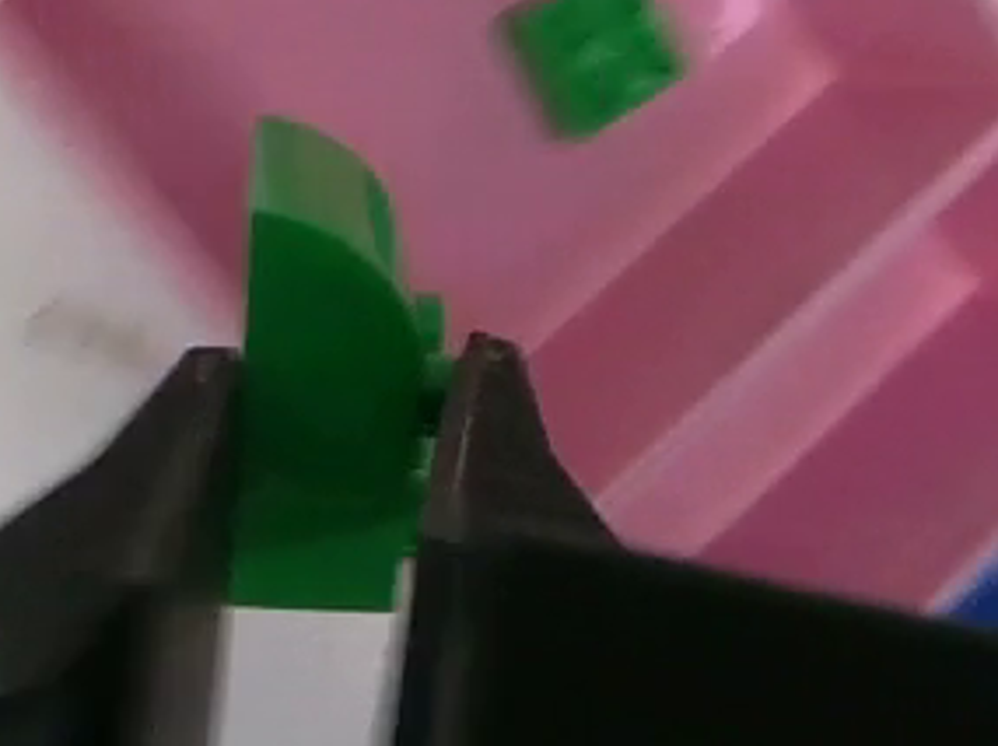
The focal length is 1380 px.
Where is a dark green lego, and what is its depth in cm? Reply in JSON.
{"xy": [327, 344], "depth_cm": 13.9}
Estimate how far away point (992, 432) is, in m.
0.323
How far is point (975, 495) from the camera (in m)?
0.310
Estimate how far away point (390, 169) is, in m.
0.325
